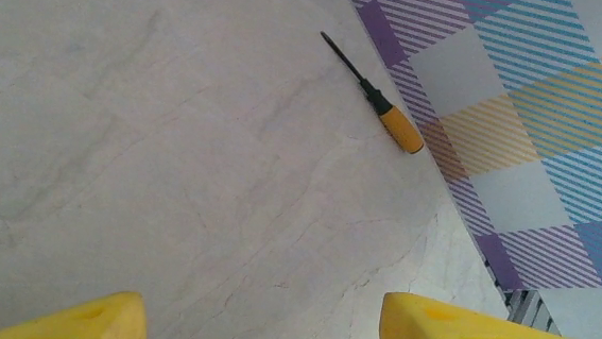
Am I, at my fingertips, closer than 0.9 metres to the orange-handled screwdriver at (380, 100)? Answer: Yes.
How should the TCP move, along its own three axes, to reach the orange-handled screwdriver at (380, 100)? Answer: Right: 0.127 metres / down: 0.065 metres / forward: 0.350 metres.
